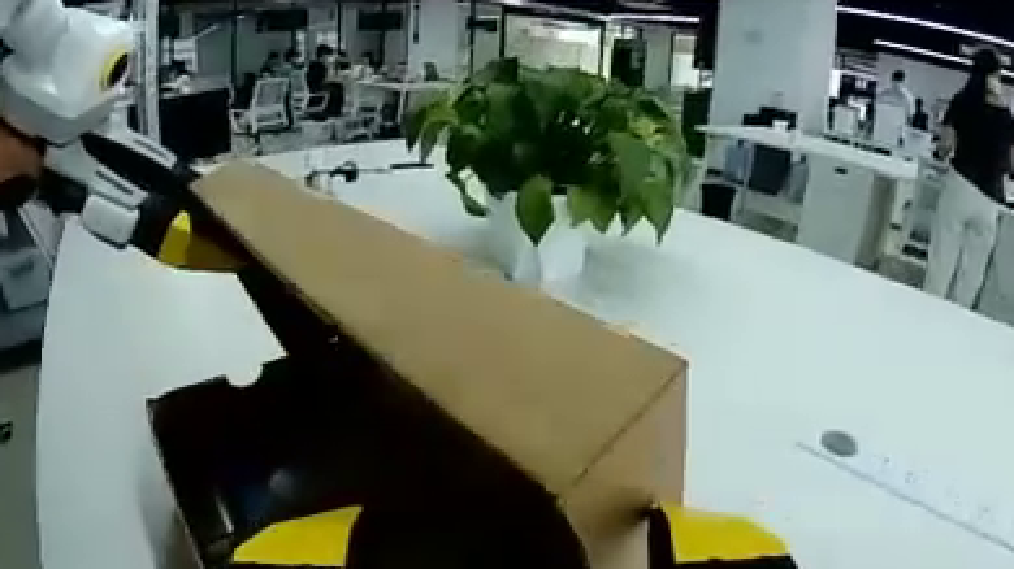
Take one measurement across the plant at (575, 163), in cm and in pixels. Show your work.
Real span ~ 35.1 cm
Opposite edges: (413, 109), (674, 196)
Span in the image = sqrt((674 - 413)**2 + (196 - 109)**2) = 275 px
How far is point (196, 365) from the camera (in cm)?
49.5
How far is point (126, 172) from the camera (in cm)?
27.6
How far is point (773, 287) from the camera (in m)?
0.756
